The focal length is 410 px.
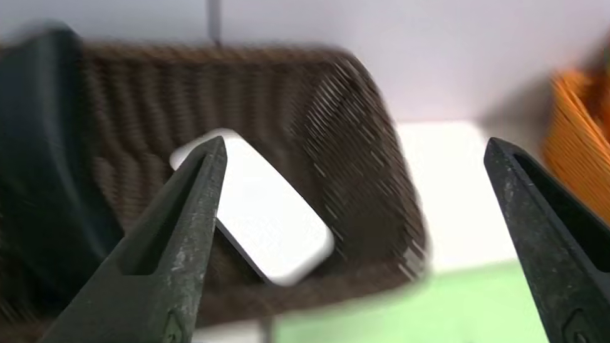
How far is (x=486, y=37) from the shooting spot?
338 millimetres

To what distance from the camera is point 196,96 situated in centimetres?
31.4

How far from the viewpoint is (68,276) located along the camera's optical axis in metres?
0.25

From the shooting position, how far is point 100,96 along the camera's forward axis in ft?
0.97

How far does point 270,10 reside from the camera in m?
0.28

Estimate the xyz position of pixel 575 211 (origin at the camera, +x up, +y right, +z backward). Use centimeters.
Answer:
(-0.9, 6.0, -8.7)

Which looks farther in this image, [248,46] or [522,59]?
[522,59]

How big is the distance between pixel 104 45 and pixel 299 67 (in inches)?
5.43

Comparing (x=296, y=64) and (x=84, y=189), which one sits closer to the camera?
(x=84, y=189)

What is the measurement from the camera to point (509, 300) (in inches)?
13.39

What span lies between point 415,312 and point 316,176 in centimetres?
14.0

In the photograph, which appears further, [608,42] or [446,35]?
[608,42]

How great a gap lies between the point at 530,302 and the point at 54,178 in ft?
1.22

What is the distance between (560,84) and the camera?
38.8cm

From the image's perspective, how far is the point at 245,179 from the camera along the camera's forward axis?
310 millimetres

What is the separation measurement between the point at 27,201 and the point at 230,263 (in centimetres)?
13.9

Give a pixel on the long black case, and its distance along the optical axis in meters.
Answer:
[29,150], 0.235 meters

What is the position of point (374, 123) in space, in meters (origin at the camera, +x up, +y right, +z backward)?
(0.035, 0.051, -0.293)
